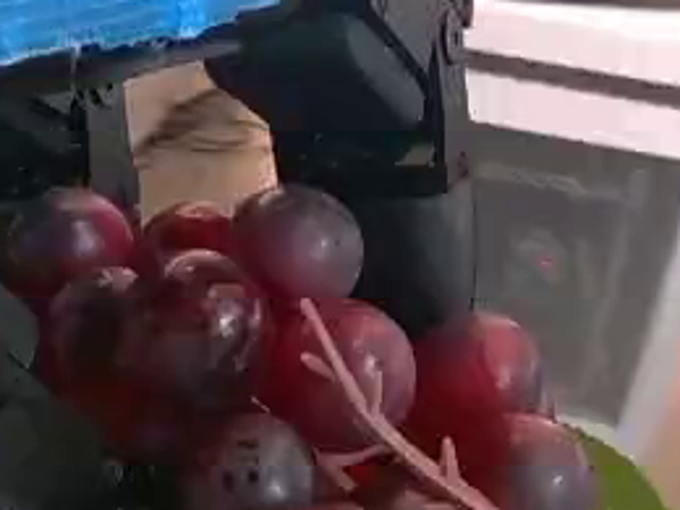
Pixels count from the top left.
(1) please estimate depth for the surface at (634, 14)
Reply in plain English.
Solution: 1.26 meters or so.
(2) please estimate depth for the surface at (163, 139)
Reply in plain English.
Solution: 3.01 meters or so.
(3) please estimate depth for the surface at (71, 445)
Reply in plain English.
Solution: 0.09 meters or so.
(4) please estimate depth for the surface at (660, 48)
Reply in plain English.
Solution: 1.16 meters or so.
